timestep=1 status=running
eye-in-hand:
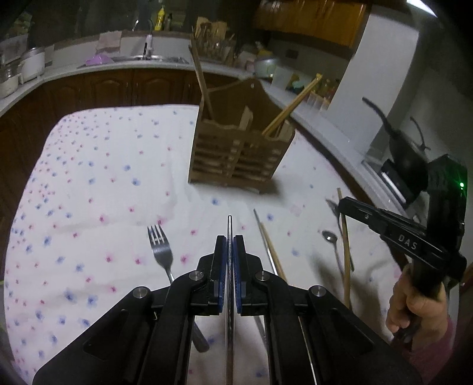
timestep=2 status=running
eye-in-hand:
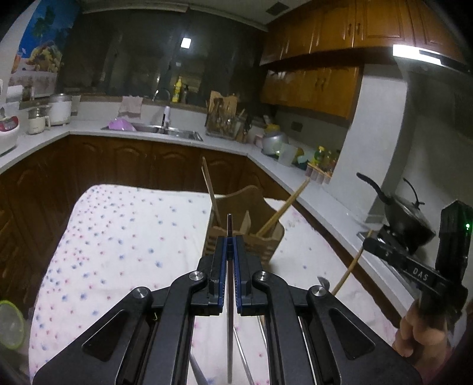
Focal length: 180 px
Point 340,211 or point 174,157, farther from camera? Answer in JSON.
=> {"estimate": "point 174,157"}
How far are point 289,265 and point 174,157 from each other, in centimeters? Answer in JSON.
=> {"estimate_cm": 107.8}
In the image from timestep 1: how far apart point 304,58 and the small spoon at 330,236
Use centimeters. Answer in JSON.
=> {"estimate_cm": 154.4}
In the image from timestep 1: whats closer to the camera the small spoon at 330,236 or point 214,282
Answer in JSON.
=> {"estimate": "point 214,282"}
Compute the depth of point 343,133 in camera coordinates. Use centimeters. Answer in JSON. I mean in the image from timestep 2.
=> {"estimate_cm": 111.2}
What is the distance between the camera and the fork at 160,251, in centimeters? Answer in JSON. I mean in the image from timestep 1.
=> {"estimate_cm": 20.6}
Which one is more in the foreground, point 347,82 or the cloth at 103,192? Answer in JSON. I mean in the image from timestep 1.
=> {"estimate": "cloth at 103,192"}
